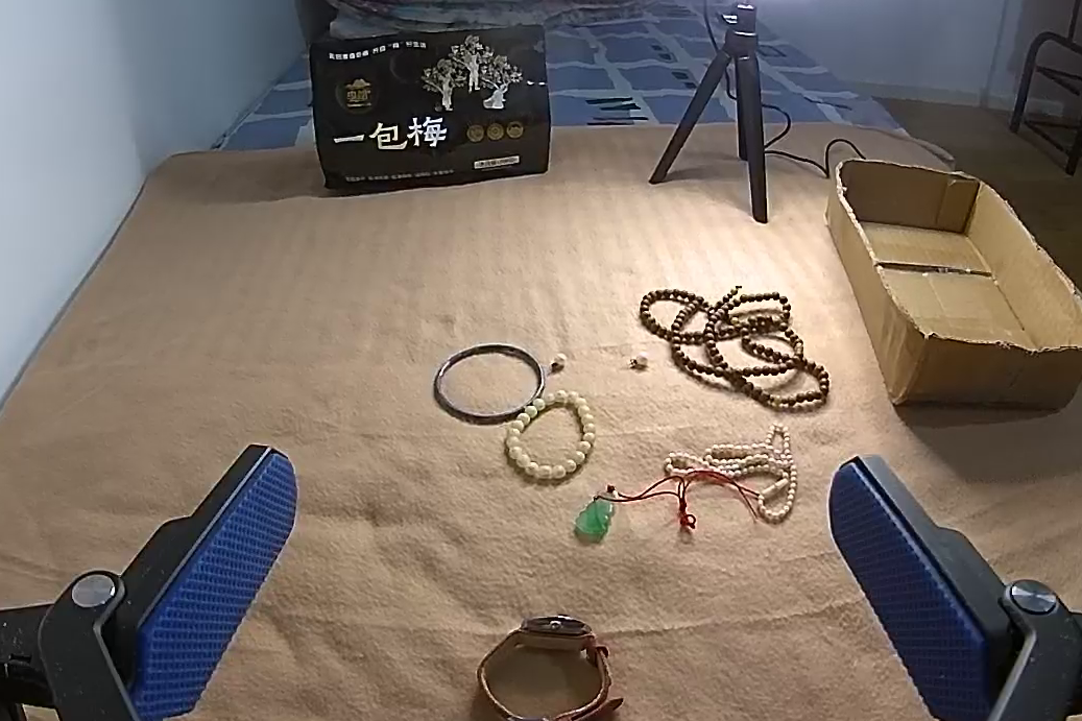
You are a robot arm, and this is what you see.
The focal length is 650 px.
Question: Approaching the brown leather watch at [541, 633] to sweep it over to the black tripod at [738, 49]: come at it from the left or right, in camera terms?
Answer: left

Question: As a shutter curtain closes across the frame starting from the right, which is hidden last, the brown leather watch at [541, 633] or the black tripod at [738, 49]?
Answer: the brown leather watch

Question: If the camera's view of one object were obstructed by the other after lining them up, which would be doing the obstructing, the black tripod at [738, 49] or the brown leather watch at [541, 633]?
Answer: the brown leather watch

